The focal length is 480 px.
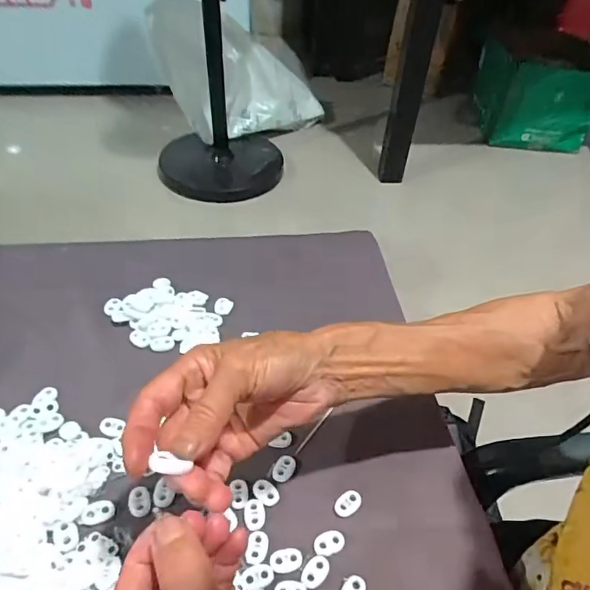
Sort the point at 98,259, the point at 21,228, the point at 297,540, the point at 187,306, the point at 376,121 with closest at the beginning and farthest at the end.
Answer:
the point at 297,540 → the point at 187,306 → the point at 98,259 → the point at 21,228 → the point at 376,121

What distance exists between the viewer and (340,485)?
1.229ft

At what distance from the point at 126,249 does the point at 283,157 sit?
1.24m

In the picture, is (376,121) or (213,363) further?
(376,121)

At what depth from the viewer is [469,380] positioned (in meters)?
0.33

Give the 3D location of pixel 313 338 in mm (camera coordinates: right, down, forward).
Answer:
(12, 27, 291)

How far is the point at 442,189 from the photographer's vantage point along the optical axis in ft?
6.11

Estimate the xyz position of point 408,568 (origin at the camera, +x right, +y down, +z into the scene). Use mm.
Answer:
(82, 197, 331)

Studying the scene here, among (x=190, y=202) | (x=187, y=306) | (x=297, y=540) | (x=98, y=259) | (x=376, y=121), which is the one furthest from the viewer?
(x=376, y=121)

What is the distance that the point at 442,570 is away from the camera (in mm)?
332

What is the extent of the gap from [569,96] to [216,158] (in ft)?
4.13

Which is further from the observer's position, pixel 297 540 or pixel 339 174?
pixel 339 174

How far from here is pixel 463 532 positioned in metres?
0.35

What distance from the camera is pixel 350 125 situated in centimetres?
194.4

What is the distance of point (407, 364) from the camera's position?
1.041 ft

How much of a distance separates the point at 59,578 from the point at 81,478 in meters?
0.07

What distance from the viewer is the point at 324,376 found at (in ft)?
0.96

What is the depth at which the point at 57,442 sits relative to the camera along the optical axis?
38.1 cm

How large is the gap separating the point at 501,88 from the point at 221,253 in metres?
1.50

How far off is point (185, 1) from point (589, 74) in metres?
1.36

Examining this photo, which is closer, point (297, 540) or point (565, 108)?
point (297, 540)

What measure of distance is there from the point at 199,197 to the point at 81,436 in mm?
1160

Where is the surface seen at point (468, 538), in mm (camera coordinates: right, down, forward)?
(132, 185, 351)
